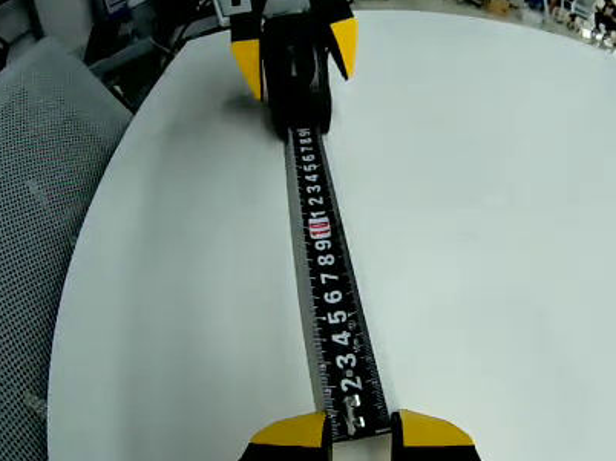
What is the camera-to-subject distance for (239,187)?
0.21m

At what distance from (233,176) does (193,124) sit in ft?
0.32

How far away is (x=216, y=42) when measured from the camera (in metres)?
0.45

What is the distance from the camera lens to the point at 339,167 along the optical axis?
0.21 metres

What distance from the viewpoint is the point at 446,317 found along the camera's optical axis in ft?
0.47

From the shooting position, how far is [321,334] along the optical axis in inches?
5.35

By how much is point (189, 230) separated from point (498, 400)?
0.20m

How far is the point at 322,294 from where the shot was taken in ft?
0.49

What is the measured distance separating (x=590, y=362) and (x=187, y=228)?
0.25 meters

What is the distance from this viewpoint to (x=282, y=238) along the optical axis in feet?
0.61

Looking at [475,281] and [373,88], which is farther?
[373,88]

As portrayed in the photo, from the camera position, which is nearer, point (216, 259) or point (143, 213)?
point (216, 259)

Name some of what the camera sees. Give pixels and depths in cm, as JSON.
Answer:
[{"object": "blade", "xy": [327, 276], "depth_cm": 15.5}]

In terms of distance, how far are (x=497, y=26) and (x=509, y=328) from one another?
557mm

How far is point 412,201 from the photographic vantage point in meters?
0.19

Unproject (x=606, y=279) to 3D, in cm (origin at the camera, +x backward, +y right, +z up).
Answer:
(-13.8, 18.5, -2.8)

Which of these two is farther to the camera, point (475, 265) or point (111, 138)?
point (111, 138)

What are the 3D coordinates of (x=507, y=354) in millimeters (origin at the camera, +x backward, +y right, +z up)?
(-127, 95, -60)
